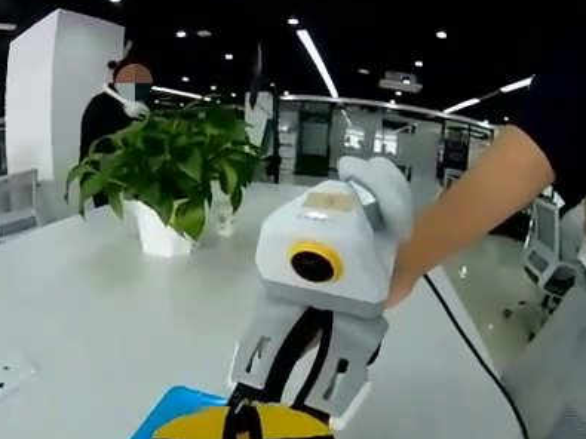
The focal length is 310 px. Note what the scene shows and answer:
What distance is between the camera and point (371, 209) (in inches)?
6.28

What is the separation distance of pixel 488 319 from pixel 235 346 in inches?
93.98

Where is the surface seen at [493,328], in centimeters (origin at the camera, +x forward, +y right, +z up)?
(188.8, 153.5, -72.1)

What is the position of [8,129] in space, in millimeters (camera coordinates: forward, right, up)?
(2291, -3030, 1175)

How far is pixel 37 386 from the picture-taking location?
22.0 centimetres

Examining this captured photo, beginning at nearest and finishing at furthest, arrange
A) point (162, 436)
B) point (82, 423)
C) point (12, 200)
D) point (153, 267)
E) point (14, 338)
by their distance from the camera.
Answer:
point (162, 436) → point (82, 423) → point (14, 338) → point (153, 267) → point (12, 200)

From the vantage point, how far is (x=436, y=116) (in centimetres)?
553.2

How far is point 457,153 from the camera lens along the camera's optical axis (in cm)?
554.1

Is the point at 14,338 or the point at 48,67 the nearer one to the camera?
the point at 14,338

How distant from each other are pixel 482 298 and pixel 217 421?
115.15 inches

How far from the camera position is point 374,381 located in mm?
316

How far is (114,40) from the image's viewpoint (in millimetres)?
2813

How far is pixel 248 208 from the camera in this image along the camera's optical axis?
44.63 inches

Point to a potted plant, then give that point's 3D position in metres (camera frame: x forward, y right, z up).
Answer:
(162, 175), at (0.520, -0.228, 0.083)

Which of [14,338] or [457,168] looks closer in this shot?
[14,338]

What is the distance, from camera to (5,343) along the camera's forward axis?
264 mm

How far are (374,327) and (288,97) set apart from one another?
20.110ft

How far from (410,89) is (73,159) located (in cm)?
561.1
